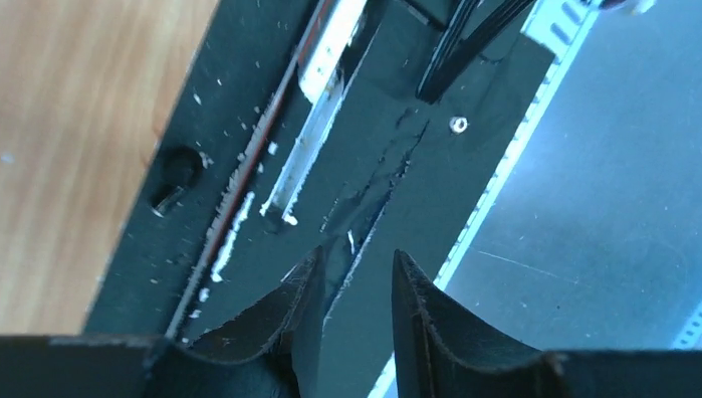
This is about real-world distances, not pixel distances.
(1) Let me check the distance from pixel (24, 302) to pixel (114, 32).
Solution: about 4.0 inches
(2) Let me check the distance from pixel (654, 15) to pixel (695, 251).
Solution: about 9.3 inches
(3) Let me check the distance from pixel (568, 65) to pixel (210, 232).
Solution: about 7.8 inches
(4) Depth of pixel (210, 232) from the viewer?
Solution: about 7.3 inches
